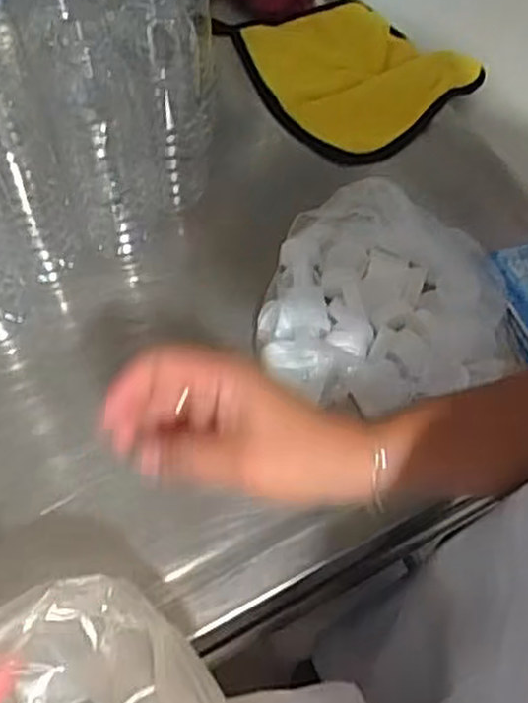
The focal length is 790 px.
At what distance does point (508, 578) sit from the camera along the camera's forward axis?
1.233 ft

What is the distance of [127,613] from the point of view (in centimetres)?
41.7

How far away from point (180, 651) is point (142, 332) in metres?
0.26

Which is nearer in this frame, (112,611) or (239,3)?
(112,611)

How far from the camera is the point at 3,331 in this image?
0.58 m

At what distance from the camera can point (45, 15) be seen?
0.52 metres

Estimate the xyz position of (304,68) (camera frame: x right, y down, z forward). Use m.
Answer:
(0.038, -0.263, 0.713)

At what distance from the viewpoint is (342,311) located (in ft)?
1.89

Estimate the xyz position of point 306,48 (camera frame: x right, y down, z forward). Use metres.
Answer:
(0.041, -0.287, 0.727)

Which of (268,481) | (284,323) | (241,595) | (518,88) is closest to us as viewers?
(268,481)

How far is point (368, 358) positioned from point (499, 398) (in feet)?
0.50

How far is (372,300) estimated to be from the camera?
58.3cm

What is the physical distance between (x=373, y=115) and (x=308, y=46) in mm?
104

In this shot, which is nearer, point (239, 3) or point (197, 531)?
point (197, 531)

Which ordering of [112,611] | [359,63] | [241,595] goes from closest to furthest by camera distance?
[112,611], [241,595], [359,63]

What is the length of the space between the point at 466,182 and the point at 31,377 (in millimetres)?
417

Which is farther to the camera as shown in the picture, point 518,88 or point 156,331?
point 518,88

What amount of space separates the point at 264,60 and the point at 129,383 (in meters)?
0.46

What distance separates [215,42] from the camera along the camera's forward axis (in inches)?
29.52

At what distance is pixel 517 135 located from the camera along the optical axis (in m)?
0.75

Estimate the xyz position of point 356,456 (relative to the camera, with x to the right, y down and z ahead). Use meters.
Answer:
(0.045, 0.051, 0.391)

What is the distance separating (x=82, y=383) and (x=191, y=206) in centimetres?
17.3

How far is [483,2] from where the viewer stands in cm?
96.0
